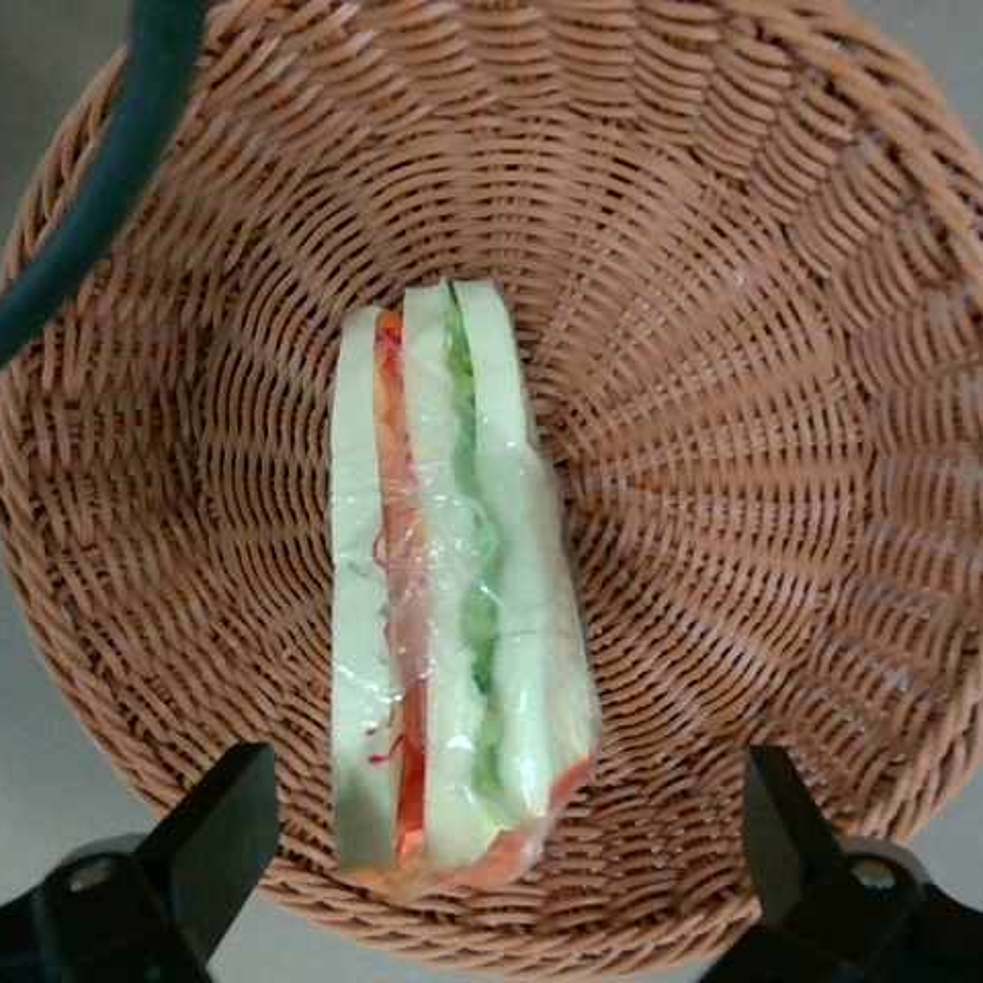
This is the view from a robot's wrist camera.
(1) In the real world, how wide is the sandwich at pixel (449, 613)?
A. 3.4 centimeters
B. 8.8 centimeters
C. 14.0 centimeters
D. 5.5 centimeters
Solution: D.
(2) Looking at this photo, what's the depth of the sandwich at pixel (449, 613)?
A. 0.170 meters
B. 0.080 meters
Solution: A.
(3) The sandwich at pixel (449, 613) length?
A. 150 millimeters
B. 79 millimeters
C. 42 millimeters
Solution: A.
